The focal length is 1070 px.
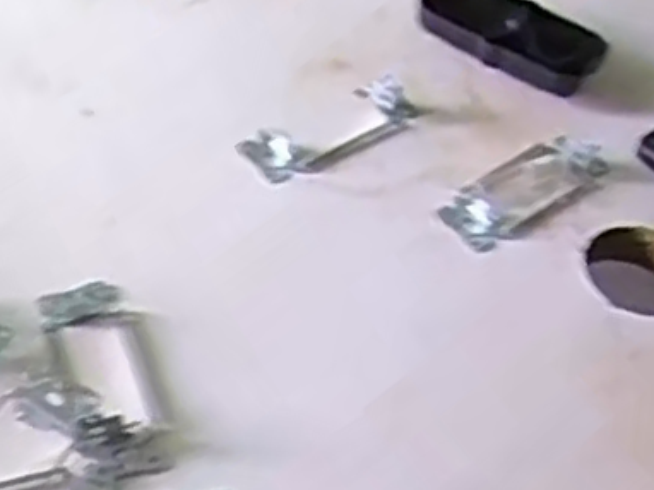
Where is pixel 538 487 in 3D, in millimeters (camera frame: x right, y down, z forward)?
(90, 103, 461)

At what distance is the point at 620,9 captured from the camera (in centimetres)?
87.6

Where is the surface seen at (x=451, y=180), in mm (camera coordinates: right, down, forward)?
(65, -34, 567)

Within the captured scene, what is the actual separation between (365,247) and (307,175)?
0.179ft

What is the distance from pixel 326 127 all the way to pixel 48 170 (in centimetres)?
15.2

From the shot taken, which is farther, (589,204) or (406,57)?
(406,57)

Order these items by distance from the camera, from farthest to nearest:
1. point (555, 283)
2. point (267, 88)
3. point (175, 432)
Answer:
point (267, 88) > point (555, 283) > point (175, 432)

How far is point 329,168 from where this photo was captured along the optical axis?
0.57 meters

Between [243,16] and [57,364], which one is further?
[243,16]

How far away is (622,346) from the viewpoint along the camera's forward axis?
19.69 inches

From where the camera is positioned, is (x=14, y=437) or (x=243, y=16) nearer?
(x=14, y=437)

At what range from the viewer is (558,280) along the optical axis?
1.733 ft

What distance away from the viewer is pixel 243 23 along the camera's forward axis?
0.64 meters

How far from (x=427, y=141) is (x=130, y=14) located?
200mm

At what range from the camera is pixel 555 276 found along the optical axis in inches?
20.87

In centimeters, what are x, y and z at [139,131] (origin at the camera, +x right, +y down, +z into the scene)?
(-10.3, -6.2, 57.9)

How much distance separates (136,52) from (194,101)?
59 millimetres

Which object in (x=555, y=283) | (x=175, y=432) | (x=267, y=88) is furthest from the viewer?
(x=267, y=88)

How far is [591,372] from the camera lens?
0.49 meters

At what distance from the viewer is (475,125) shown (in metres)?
0.61

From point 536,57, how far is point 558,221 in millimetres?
119

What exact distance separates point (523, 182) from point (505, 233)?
0.03 metres

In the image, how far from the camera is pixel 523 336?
509mm
